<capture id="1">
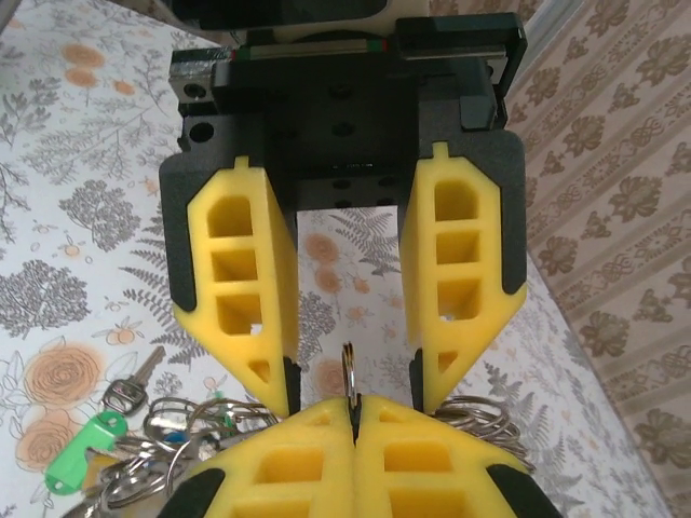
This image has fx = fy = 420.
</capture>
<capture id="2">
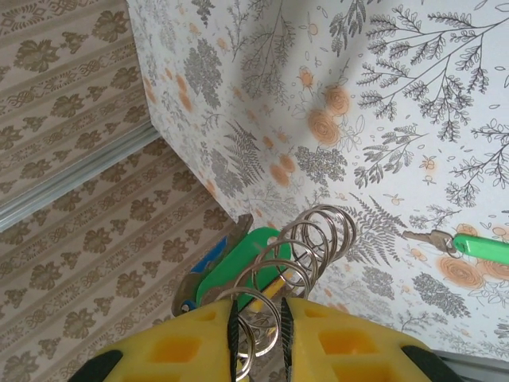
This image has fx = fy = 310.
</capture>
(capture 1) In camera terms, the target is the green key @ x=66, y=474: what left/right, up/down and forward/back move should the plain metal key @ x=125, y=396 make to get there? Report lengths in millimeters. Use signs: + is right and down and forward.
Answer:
[-12, +30, -40]
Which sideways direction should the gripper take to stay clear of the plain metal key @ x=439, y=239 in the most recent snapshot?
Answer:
left
